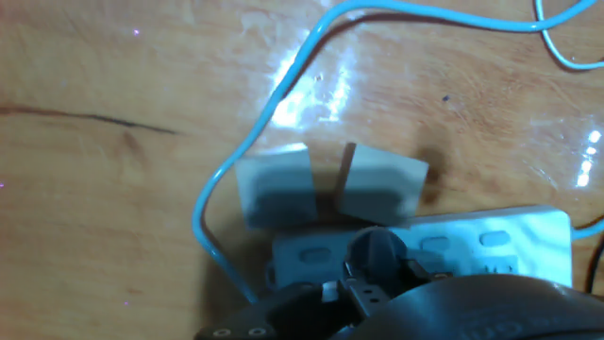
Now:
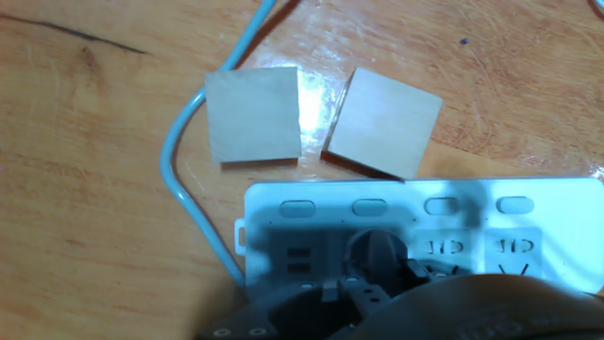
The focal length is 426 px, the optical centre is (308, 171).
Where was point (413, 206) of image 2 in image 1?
[411, 246]
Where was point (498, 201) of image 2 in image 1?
[481, 237]
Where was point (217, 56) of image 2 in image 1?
[238, 129]
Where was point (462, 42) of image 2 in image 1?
[444, 98]
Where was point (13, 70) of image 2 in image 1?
[69, 156]
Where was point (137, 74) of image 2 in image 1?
[172, 150]
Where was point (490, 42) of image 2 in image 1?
[468, 96]
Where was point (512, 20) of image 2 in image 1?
[486, 75]
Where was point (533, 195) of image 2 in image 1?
[509, 230]
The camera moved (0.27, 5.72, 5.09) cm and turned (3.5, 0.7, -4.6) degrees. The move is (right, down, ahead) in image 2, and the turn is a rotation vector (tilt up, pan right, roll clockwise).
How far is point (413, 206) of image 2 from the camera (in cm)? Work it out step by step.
In image 1: (411, 246)
Lens distortion: small
Without the rotation = (411, 246) rotated by (-3.5, -0.7, 4.6) degrees = (399, 281)
Disparity in y = 281 - 206 = 75 px
Pixels from centre = 281 - 171 = 110 px
Depth = (focal length * move down - pixels from centre * move ahead) / disparity = (426 * 5.72 - 110 * 5.09) / 75 = (2436.72 - 559.9) / 75 = 1876.82 / 75 = 25.0 cm
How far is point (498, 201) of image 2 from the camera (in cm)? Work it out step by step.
In image 1: (481, 237)
Lens distortion: small
Without the rotation = (481, 237) rotated by (-3.5, -0.7, 4.6) degrees = (470, 277)
Disparity in y = 277 - 201 = 76 px
Pixels from centre = 277 - 171 = 106 px
Depth = (focal length * move down - pixels from centre * move ahead) / disparity = (426 * 5.72 - 106 * 5.09) / 76 = (2436.72 - 539.54) / 76 = 1897.18 / 76 = 25.0 cm
